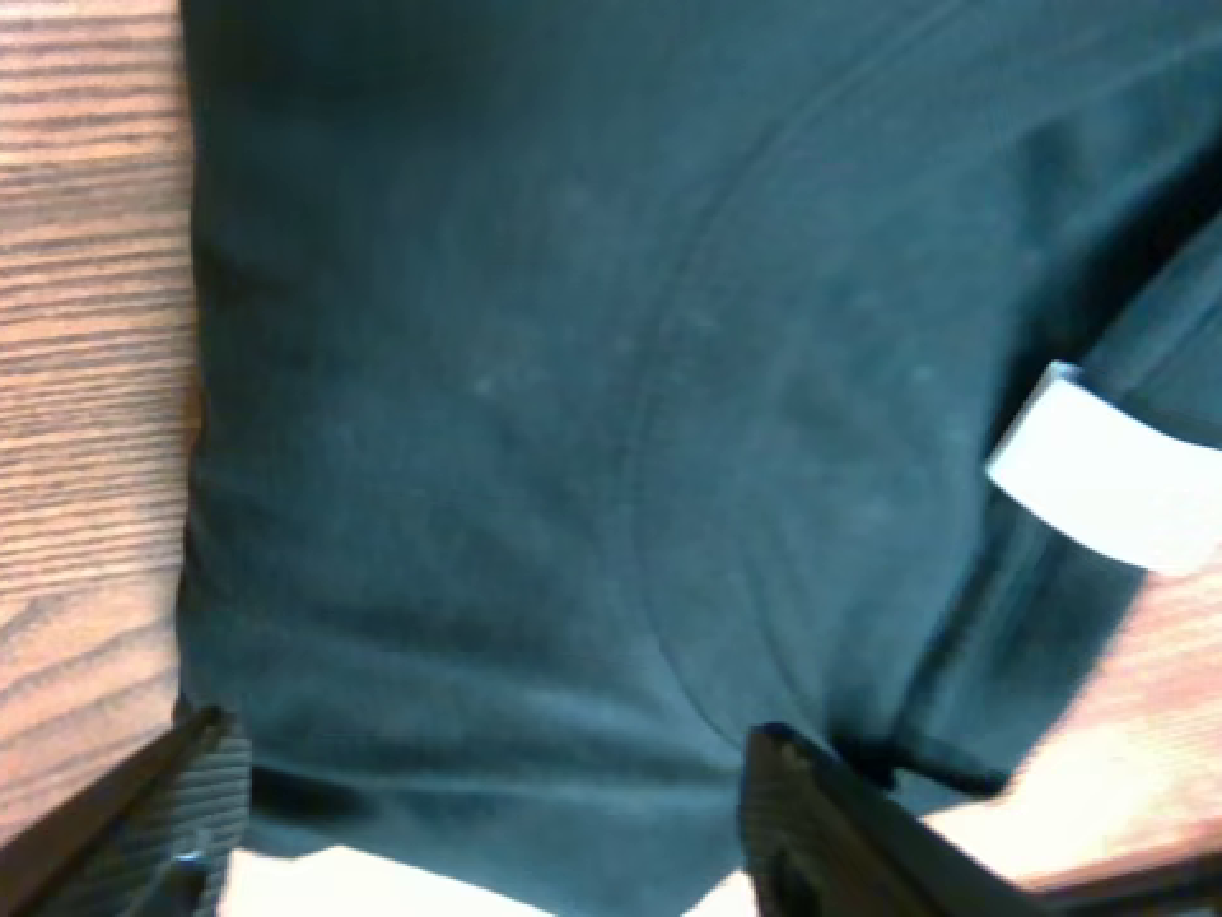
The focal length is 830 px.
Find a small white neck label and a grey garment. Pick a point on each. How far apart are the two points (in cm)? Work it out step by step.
Small white neck label: pixel (1144, 495), depth ≈ 20.0 cm
Grey garment: pixel (658, 263), depth ≈ 16.5 cm
Offset in the image plane ≈ 13.4 cm
Depth offset = 20.0 - 16.5 = 3.5 cm
Distance = sqrt(offset in the image plane^2 + depth offset^2) = sqrt(13.4^2 + 3.5^2) = 13.8 cm
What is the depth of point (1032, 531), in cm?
21.5
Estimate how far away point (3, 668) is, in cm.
19.5
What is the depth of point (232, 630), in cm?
18.7
